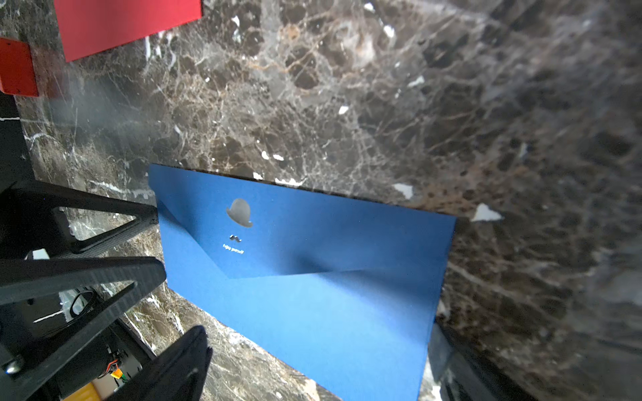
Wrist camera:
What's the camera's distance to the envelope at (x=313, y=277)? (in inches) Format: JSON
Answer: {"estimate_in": 4.8}
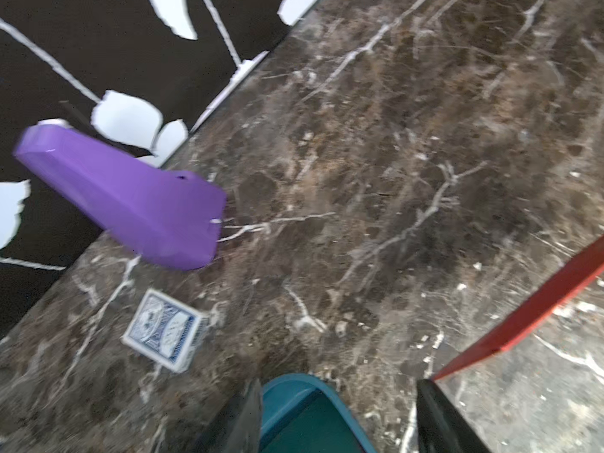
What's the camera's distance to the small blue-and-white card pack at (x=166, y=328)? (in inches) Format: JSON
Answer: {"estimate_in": 14.4}
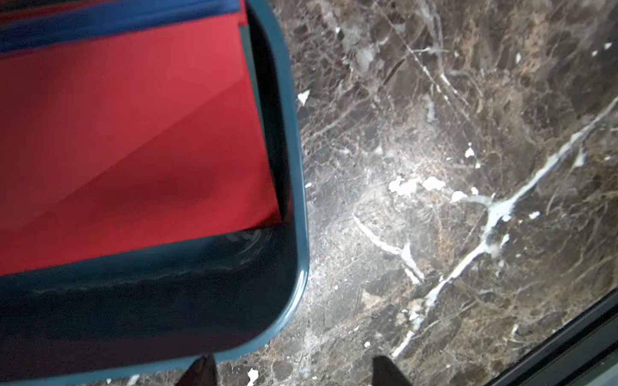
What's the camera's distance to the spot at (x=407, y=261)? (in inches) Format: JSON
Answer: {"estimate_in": 8.3}
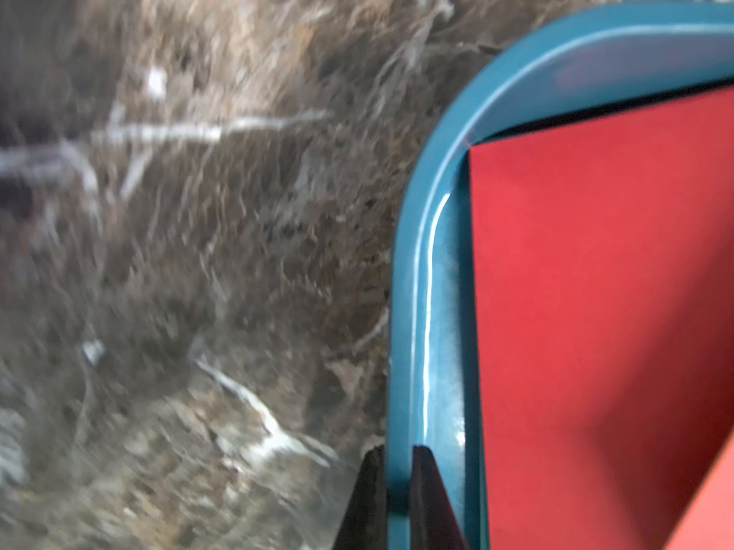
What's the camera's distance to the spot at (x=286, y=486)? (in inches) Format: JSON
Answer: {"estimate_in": 6.0}
